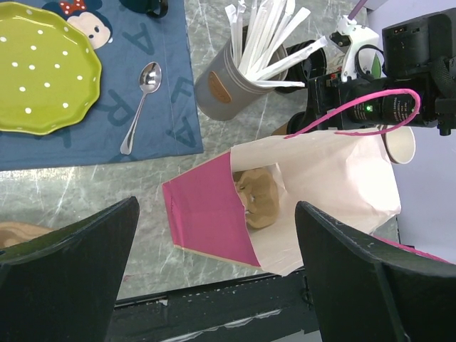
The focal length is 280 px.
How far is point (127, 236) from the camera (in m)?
0.13
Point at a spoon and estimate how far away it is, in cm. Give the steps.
Location: (143, 100)
Edges: (125, 154), (155, 63)
Span in the image = √((155 - 125)² + (154 - 63)²) = 96 px
True span ≈ 17.1 cm
Depth = focal length · true span / span in the image = 280 · 17.1 / 96 = 49.9 cm
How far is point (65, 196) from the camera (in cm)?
41.5
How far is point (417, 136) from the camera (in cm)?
74.0
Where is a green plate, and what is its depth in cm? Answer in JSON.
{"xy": [38, 71], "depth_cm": 41.4}
